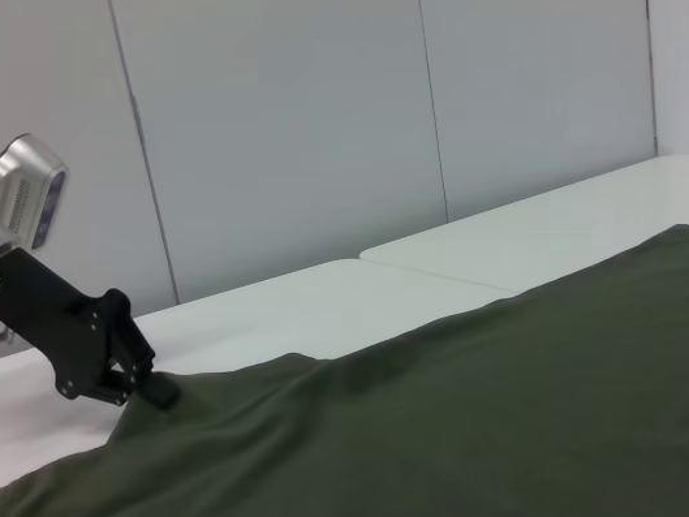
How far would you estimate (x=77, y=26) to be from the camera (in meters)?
0.846

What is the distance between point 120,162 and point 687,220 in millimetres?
630

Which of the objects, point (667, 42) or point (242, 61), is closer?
point (242, 61)

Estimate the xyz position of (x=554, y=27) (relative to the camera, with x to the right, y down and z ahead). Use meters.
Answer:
(0.303, -0.334, 1.142)

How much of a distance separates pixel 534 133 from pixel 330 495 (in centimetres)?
85.8

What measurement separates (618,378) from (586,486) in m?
0.135

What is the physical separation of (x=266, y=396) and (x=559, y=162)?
2.514 feet

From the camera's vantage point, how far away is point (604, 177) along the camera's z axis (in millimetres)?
1204

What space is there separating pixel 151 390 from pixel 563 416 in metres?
0.295

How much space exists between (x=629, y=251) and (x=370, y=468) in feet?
1.502

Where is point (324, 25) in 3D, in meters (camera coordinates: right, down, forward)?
(-0.024, -0.290, 0.978)

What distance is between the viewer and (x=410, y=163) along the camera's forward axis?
107.0 centimetres

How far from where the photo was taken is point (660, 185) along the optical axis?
1069 mm

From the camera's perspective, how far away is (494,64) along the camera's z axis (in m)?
1.106

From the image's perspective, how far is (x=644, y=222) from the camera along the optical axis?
2.943 feet

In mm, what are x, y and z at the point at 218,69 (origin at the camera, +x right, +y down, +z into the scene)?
(-148, -221, 924)

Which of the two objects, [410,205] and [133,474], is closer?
[133,474]

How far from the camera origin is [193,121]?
0.920 m

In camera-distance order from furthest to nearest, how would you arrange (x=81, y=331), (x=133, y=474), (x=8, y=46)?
(x=8, y=46) → (x=81, y=331) → (x=133, y=474)

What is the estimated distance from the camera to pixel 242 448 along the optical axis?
482 mm

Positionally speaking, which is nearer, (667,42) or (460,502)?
(460,502)

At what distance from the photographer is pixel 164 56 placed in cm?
89.3

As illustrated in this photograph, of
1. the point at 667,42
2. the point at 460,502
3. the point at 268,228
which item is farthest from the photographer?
the point at 667,42
